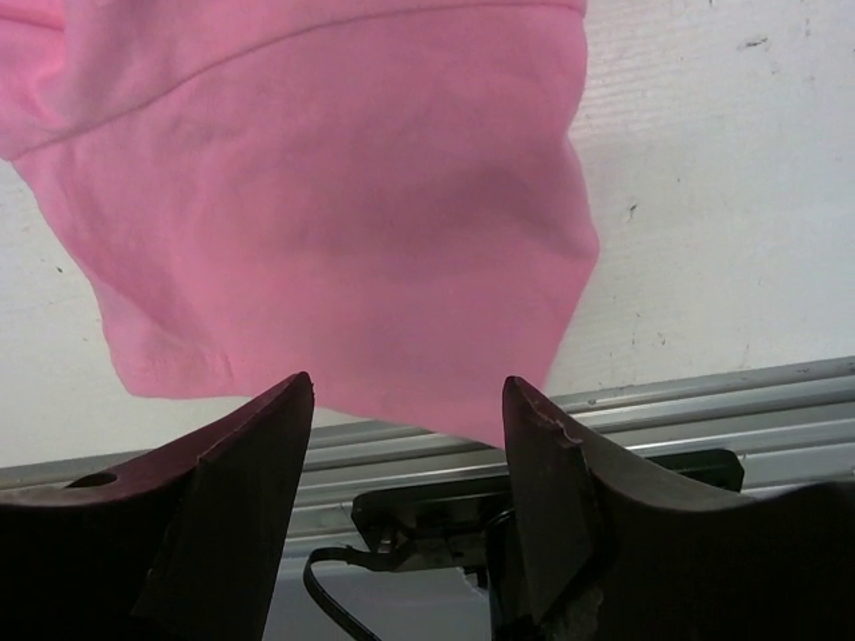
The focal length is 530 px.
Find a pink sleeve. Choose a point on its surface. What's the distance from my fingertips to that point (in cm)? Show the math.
Where the fingertips would meet: at (405, 386), depth: about 14.9 cm
Pink sleeve: at (334, 200), depth: about 17.6 cm
Forward = object depth - fingertip depth = 17.6 - 14.9 = 2.7 cm
Right of the fingertips: about -2.5 cm
Down from the fingertips: about -6.0 cm
Straight-line distance = sqrt(forward^2 + right^2 + down^2) = sqrt(2.7^2 + (-2.5)^2 + (-6.0)^2) = 7.0 cm
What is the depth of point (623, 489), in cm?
7.2
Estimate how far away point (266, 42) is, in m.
0.147
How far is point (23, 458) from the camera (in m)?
0.268
